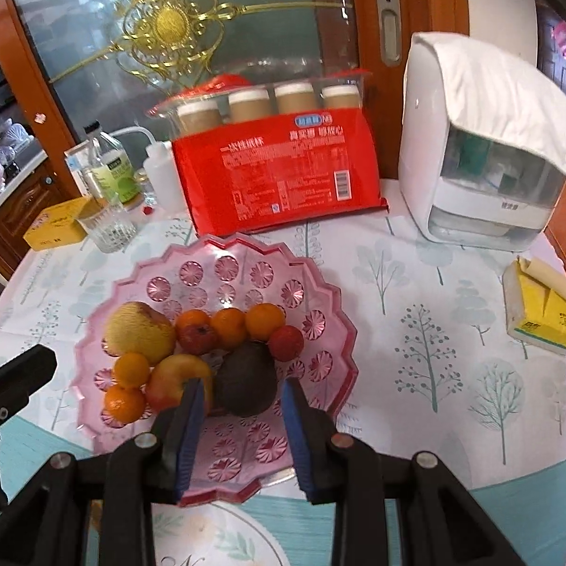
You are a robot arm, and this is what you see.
If the small orange at (132, 367) is the target, which direction of camera turn would worsen the aim, right or left?
right

If you ran np.flipud on the photo, which side would the small orange at (132, 367) appear on, left or right?
left

